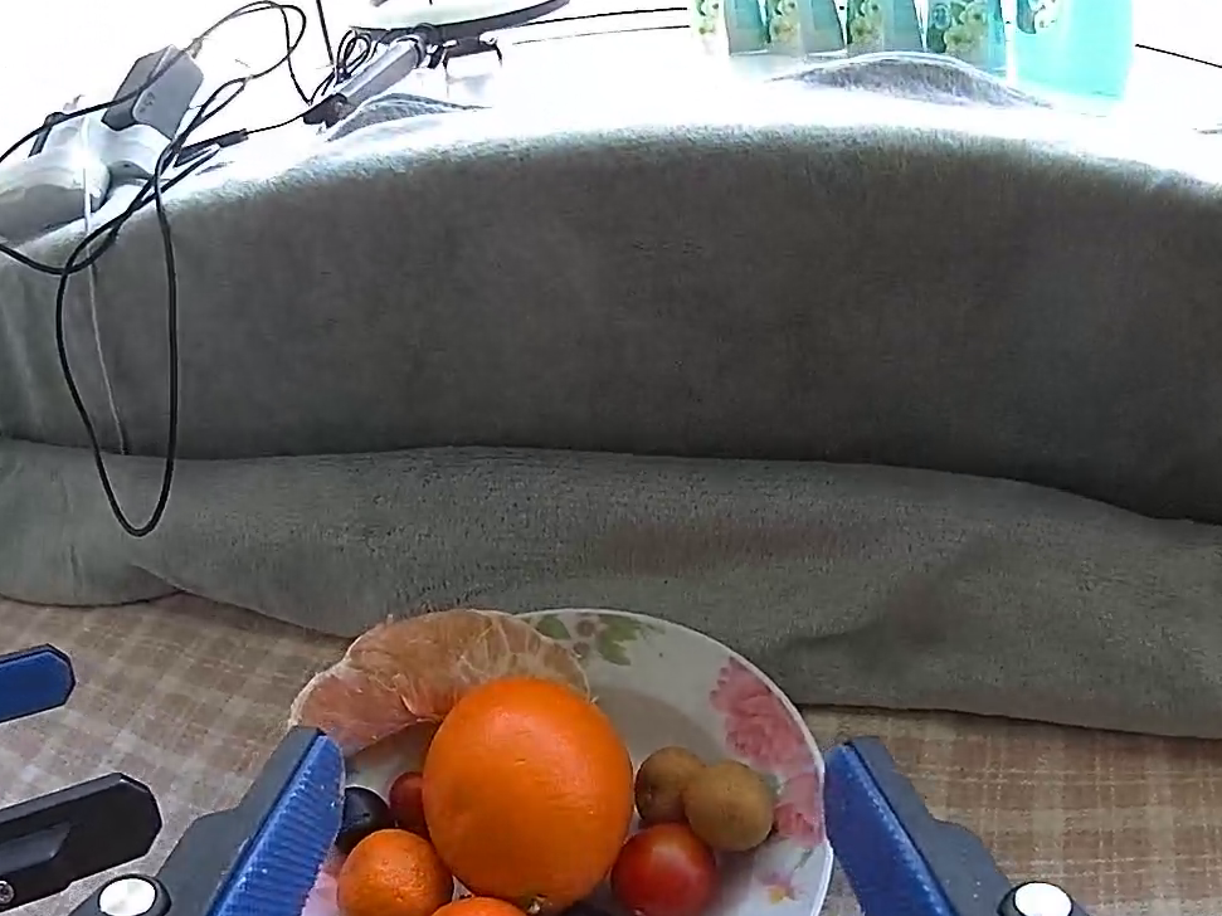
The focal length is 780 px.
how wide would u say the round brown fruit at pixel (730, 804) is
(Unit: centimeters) 2.6 centimeters
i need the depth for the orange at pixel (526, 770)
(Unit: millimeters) 207 millimeters
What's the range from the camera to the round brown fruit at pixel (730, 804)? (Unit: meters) 0.220 meters
